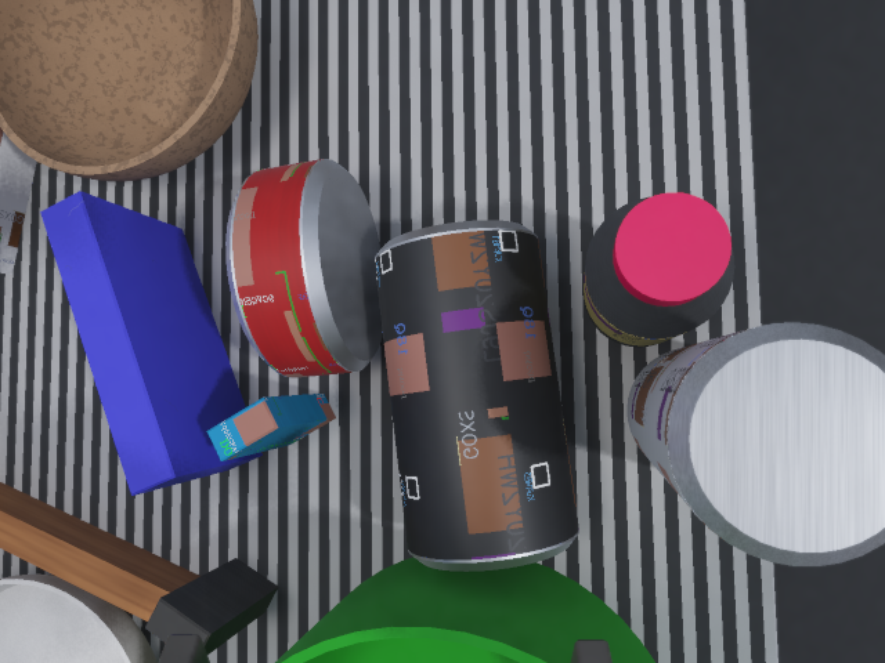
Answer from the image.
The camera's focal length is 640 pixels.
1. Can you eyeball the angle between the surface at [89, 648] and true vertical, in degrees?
90°
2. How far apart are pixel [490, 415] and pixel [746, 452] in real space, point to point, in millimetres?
95 mm
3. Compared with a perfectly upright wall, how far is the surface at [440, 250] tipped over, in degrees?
90°
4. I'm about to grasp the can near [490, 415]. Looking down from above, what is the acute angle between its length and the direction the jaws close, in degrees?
82°
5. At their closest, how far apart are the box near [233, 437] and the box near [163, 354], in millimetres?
13 mm
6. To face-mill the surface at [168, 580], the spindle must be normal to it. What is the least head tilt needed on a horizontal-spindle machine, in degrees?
0°
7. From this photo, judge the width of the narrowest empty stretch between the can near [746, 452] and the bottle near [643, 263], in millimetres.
5 mm
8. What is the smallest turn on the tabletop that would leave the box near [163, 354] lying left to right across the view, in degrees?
67°
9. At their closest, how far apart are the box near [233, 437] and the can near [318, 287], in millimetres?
8 mm
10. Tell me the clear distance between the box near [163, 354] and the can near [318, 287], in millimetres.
43 mm
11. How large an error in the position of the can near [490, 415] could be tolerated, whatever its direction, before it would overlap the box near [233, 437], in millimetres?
38 mm
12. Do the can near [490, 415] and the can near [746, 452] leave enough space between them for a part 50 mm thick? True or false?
false
